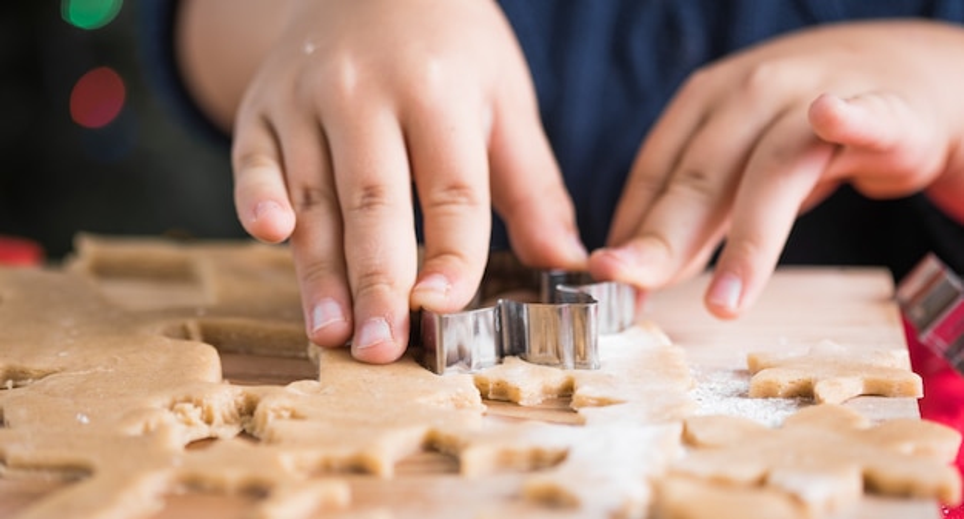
**Question:** Where along the depth axis is the spot at pixel <456, 0>, counting from the camera? Measure in centimetres. Roughly is fine.
**Answer:** about 45 centimetres

**Question:** Estimate the distance from the camera to the metal cookie cutter located at <527, 321>. Measure in centimetres. Roughly is fine.
**Answer:** about 39 centimetres

**Question:** Where along the depth axis is the cut-out dough star located at <833, 375>, counting from the camera? Measure in centimetres. Roughly is fine.
**Answer:** about 37 centimetres

**Question:** Estimate how far from the lens the spot at pixel <451, 304> is. Measure in centimetres. Roughly is fine.
**Answer:** about 39 centimetres

